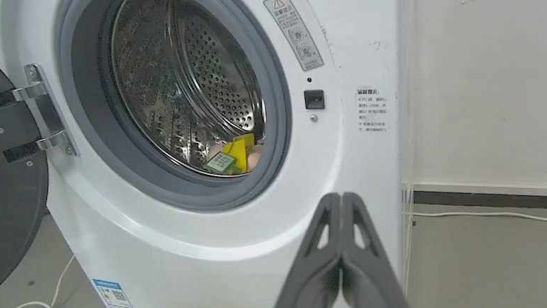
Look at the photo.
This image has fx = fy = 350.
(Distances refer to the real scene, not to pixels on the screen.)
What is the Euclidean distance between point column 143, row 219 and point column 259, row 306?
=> ~24.3 centimeters
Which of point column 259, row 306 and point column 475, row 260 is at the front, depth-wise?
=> Point column 259, row 306
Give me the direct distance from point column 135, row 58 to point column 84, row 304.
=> ~62.4 centimeters
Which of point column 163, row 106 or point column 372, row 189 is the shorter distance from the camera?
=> Point column 372, row 189
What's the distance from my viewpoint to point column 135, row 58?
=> ~63.8 centimeters
